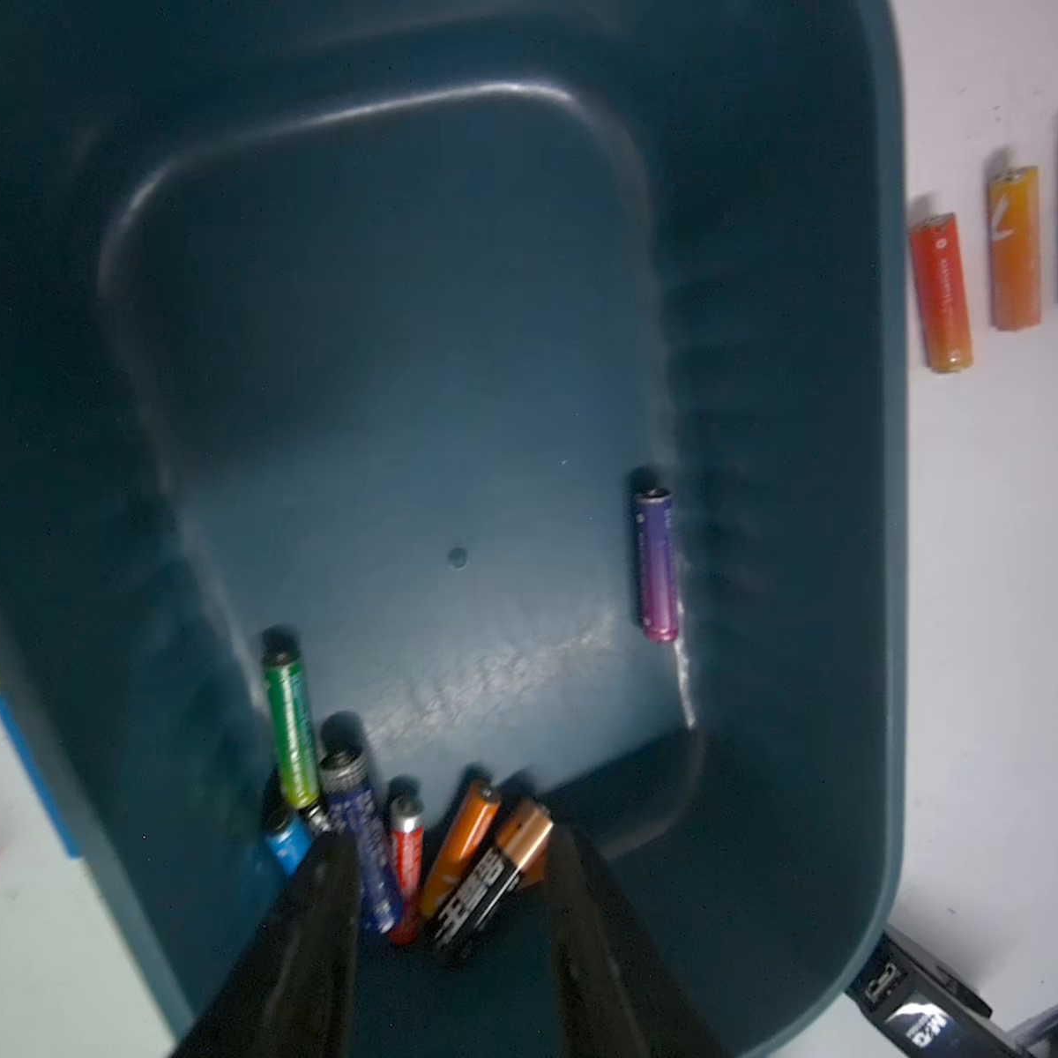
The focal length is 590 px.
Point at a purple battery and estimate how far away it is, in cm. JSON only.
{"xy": [657, 556], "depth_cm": 17.4}
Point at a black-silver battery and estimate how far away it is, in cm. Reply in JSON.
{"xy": [352, 802], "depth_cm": 16.7}
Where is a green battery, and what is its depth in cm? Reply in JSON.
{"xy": [286, 685], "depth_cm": 16.0}
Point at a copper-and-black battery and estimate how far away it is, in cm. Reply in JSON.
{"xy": [475, 901], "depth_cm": 17.7}
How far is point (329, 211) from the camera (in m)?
0.14
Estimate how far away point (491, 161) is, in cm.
14.6
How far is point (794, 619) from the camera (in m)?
0.15
